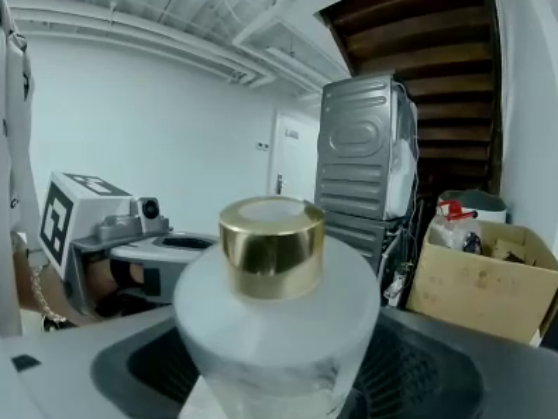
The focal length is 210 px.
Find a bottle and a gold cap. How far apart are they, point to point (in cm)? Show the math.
Bottle: at (275, 320), depth ~ 5.2 cm
Gold cap: at (271, 244), depth ~ 4.9 cm
Difference across the image ~ 2.1 cm
Depth difference = 5.2 - 4.9 = 0.3 cm
Total distance = sqrt(difference across the image**2 + depth difference**2) = sqrt(2.1**2 + 0.3**2) = 2.1 cm
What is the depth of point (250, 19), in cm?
160.7
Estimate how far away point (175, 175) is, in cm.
210.6
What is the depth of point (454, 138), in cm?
175.3
